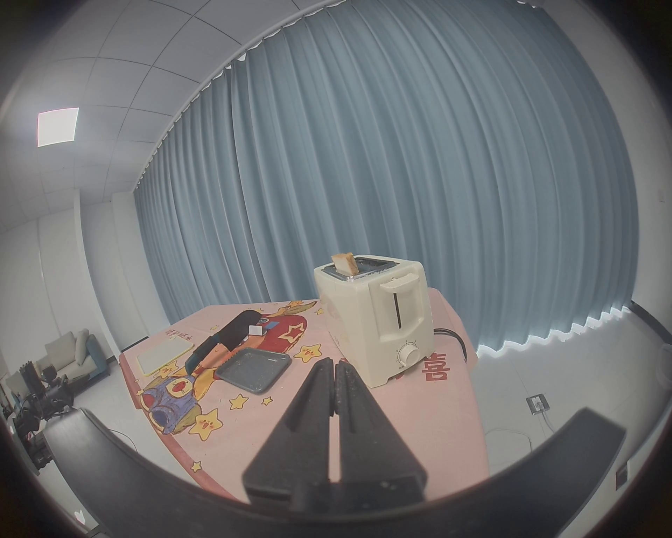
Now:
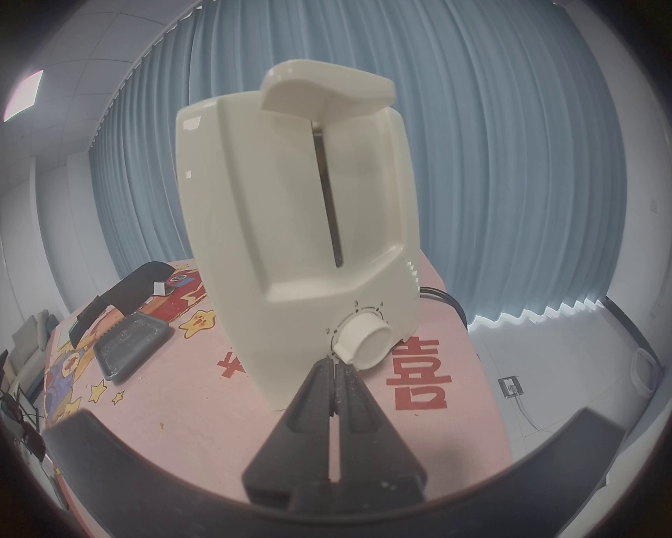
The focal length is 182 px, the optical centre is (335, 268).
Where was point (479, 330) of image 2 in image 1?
[508, 353]
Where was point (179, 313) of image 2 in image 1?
[286, 348]
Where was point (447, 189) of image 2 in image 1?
[466, 232]
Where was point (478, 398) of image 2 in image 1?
[462, 377]
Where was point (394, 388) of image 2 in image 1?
[425, 373]
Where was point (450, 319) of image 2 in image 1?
[453, 344]
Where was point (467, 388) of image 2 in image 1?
[457, 373]
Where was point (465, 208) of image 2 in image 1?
[484, 246]
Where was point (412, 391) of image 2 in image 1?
[433, 374]
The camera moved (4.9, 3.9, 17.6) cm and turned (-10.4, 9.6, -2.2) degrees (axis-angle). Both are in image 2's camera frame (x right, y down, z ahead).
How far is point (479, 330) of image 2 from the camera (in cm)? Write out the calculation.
Same point in image 1: (508, 353)
Lens distortion: too large to triangulate
Depth ≈ 93.6 cm
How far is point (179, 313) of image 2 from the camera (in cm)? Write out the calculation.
Same point in image 1: (286, 348)
Lens distortion: too large to triangulate
Depth ≈ 21.5 cm
